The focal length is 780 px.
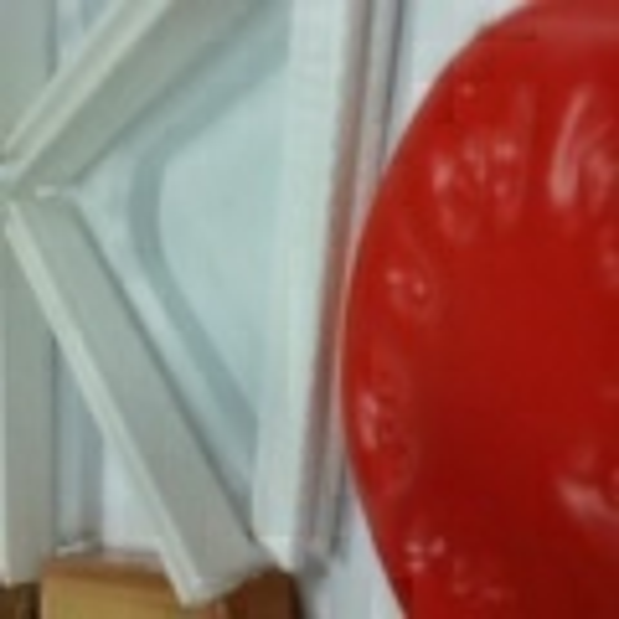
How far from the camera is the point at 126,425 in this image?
0.404 ft

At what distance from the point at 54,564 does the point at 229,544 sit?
0.077 meters

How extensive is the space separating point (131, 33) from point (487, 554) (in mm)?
83

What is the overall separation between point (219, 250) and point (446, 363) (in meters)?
0.056

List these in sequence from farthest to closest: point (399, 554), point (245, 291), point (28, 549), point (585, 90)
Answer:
point (28, 549), point (245, 291), point (399, 554), point (585, 90)

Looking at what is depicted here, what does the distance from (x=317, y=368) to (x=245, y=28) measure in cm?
5.0

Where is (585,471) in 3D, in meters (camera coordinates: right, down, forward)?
(0.020, 0.011, 0.063)

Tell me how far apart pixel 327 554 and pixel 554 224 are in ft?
0.224

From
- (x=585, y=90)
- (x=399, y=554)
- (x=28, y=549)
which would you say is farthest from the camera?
(x=28, y=549)

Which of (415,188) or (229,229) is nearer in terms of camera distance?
(415,188)

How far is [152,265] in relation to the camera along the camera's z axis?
0.137 metres

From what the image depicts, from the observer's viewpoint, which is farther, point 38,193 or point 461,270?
point 38,193

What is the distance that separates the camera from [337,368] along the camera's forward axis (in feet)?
0.334

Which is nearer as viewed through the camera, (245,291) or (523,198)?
(523,198)

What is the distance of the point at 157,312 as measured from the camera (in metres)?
0.135

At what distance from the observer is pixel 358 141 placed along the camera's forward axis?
0.094 meters

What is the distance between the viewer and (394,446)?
8.9 cm

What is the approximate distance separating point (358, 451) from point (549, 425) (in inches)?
1.30

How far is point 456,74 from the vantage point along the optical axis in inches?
3.00

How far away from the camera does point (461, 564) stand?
0.257ft

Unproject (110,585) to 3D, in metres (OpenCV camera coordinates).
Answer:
(-0.042, 0.047, 0.149)

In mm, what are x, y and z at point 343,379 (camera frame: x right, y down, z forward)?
(1, 6, 99)

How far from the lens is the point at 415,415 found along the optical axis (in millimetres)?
85
